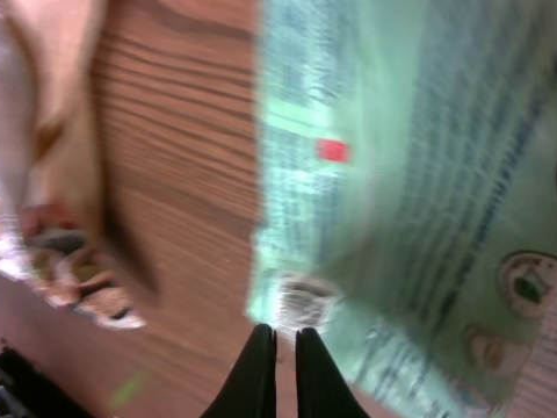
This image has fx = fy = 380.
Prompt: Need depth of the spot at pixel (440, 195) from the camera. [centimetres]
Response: 9.2 cm

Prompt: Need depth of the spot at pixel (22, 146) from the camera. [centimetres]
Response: 13.0 cm

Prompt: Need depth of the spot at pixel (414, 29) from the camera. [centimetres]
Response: 8.0 cm

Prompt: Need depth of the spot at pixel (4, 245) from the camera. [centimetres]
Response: 15.3 cm

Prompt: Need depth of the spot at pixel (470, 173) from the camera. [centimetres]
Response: 8.6 cm

